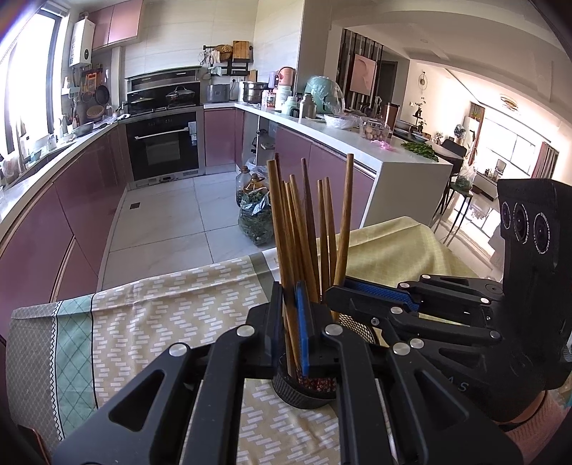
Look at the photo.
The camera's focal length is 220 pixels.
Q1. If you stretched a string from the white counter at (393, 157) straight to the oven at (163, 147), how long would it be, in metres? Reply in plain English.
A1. Measured point to point, the white counter at (393, 157) and the oven at (163, 147) are 2.089 metres apart.

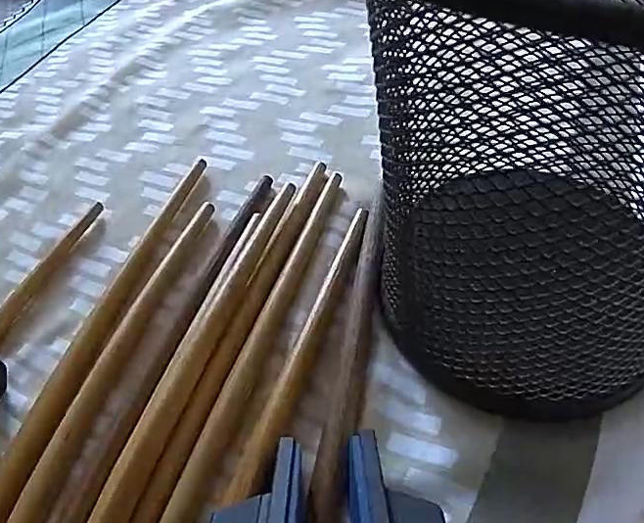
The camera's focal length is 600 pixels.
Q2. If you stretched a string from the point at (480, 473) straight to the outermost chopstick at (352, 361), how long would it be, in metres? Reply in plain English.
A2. Measured point to point, the point at (480, 473) and the outermost chopstick at (352, 361) are 0.040 metres apart.

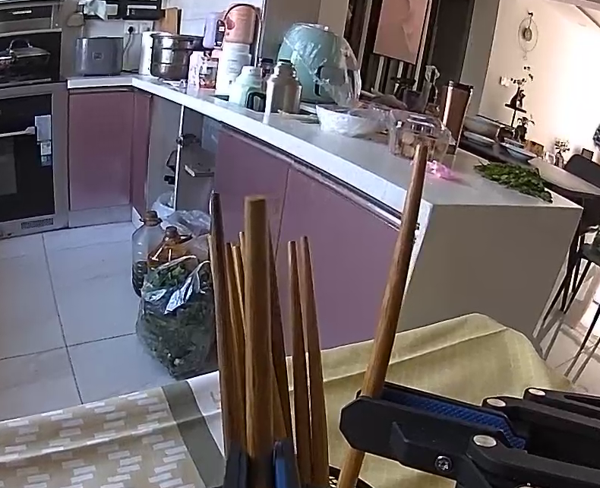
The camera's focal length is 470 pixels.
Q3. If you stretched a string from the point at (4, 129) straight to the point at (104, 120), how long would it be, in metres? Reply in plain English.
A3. Measured point to point, the point at (4, 129) and the point at (104, 120) are 0.502 metres apart.

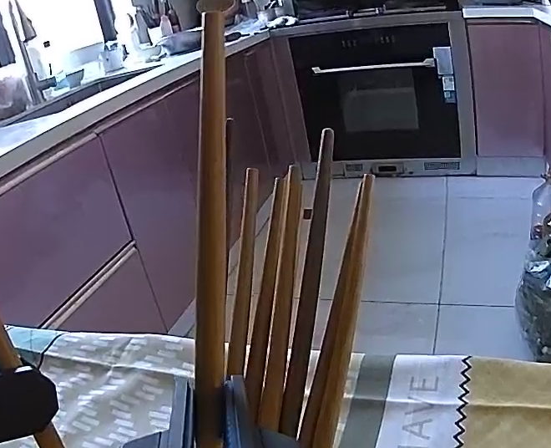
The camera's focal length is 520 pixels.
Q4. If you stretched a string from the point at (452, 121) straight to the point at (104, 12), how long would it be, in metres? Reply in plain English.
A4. Measured point to point, the point at (452, 121) and the point at (104, 12) are 1.715 metres apart.

